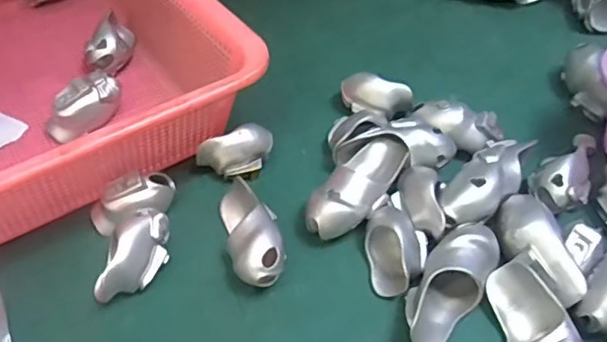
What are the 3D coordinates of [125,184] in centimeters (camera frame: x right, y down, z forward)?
(-11.9, 0.9, 37.7)

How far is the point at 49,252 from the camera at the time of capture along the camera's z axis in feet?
1.243

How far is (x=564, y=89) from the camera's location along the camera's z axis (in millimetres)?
494

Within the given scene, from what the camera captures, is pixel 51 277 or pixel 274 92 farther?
pixel 274 92

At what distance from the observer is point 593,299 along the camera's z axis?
347mm

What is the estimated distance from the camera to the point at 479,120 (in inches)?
17.16

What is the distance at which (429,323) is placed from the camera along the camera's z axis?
348 millimetres

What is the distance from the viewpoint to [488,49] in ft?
1.764

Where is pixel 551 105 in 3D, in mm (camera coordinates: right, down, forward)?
(205, -54, 486)

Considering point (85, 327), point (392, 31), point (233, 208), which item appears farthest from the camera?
point (392, 31)

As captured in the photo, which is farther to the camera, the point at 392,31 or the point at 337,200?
the point at 392,31

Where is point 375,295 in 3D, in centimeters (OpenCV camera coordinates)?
(4.6, 8.0, 36.9)

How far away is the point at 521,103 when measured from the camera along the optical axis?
49.0 centimetres

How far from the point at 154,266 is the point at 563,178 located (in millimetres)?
279

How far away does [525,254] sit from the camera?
1.170 ft

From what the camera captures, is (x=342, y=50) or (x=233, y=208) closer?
(x=233, y=208)

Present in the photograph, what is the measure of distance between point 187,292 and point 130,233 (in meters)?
0.053

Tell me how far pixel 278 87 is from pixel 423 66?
13.2cm

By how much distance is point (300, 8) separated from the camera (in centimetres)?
56.5

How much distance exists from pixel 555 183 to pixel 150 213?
272 mm

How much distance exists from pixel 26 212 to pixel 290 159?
0.193 metres

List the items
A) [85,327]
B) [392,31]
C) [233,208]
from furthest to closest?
[392,31], [233,208], [85,327]

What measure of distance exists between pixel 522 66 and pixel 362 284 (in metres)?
0.271
